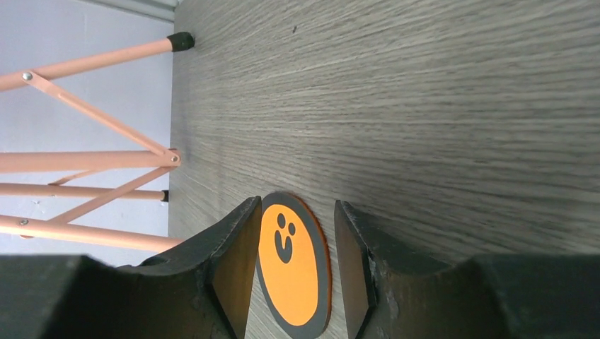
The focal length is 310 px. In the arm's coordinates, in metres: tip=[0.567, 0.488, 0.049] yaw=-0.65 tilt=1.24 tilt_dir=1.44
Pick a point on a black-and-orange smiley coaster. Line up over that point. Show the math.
Black-and-orange smiley coaster: at (292, 263)
Going straight down, the gripper lands at: (327, 204)
Gap right in the image ≈ -0.034 m
Gap up in the image ≈ -0.037 m
Image right, in the arm's axes = (cos(yaw), sin(yaw)) = (cos(-0.65), sin(-0.65)) = (0.796, -0.605)
Image up, in the arm's axes = (-sin(yaw), cos(yaw)) = (0.605, 0.796)
Move = gap right * image right + gap up * image up = -0.034 * (0.796, -0.605) + (-0.037) * (0.605, 0.796) = (-0.049, -0.009) m
Target = tip + move = (0.567, 0.488) + (-0.049, -0.009) = (0.518, 0.479) m
Length of the move = sqrt((-0.049)^2 + (-0.009)^2) = 0.050 m
Already lined up (within 0.02 m)? 0.050 >= 0.02, so no
